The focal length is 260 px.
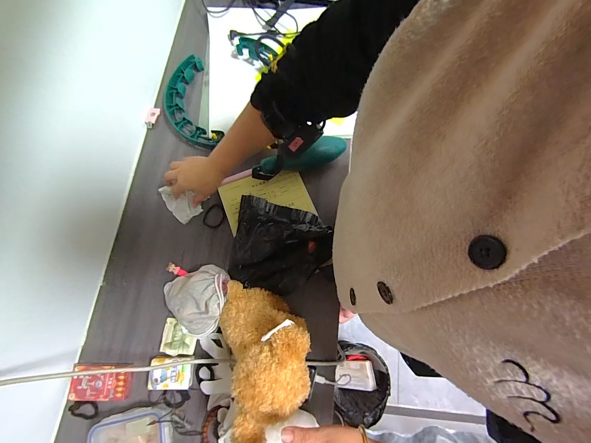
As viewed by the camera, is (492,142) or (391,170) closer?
(492,142)

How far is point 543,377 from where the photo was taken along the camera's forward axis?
0.156 meters

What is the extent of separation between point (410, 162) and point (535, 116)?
0.069 meters

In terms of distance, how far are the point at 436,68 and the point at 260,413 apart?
40.1cm

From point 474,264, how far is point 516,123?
8.6 cm

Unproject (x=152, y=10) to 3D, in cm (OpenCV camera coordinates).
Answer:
(-58.6, -86.7, 105.7)

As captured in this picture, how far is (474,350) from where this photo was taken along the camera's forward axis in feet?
0.585

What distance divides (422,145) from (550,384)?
0.541ft

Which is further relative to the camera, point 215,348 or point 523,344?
point 215,348

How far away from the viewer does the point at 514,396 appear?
0.169 metres

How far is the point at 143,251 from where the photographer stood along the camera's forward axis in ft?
1.888

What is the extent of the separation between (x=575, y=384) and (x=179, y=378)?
54.9 centimetres

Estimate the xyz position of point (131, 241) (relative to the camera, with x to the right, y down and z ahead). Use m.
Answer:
(-0.367, 0.045, 0.577)

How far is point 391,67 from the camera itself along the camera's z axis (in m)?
0.183

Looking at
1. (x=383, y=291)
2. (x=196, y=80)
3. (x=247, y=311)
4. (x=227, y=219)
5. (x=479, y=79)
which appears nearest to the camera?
(x=479, y=79)

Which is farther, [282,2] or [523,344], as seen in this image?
[282,2]

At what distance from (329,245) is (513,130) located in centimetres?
41.9

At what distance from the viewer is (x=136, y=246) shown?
0.577 m

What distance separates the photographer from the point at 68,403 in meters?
0.496

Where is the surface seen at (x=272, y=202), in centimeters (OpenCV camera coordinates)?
(-5.3, -4.4, 59.4)

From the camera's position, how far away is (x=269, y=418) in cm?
33.3

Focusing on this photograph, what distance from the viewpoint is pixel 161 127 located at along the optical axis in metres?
0.648

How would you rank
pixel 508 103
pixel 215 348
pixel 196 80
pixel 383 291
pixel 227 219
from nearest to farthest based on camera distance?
pixel 508 103 → pixel 383 291 → pixel 215 348 → pixel 227 219 → pixel 196 80
